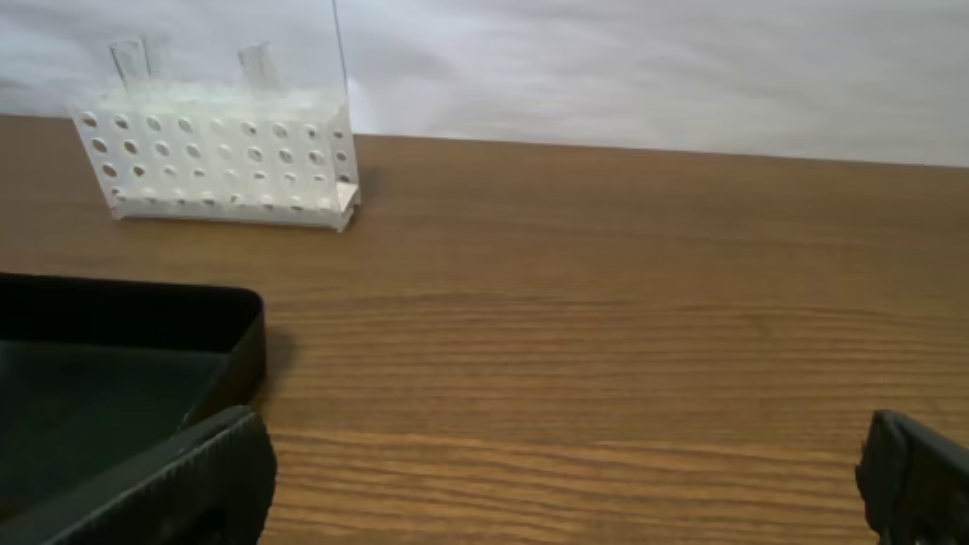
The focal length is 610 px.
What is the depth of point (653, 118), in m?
0.608
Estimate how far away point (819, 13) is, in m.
0.548
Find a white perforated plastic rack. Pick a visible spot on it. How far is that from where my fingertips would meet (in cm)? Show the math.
Where the fingertips would meet: pixel (566, 448), depth: about 9.9 cm
White perforated plastic rack: pixel (205, 151), depth: about 43.3 cm
Forward = object depth - fingertip depth = 43.3 - 9.9 = 33.4 cm
Right of the fingertips: about -25.7 cm
Down from the fingertips: about -10.9 cm
Straight-line distance = sqrt(forward^2 + right^2 + down^2) = sqrt(33.4^2 + (-25.7)^2 + (-10.9)^2) = 43.5 cm
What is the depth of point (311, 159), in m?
0.436
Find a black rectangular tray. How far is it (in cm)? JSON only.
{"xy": [110, 358], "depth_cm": 33.7}
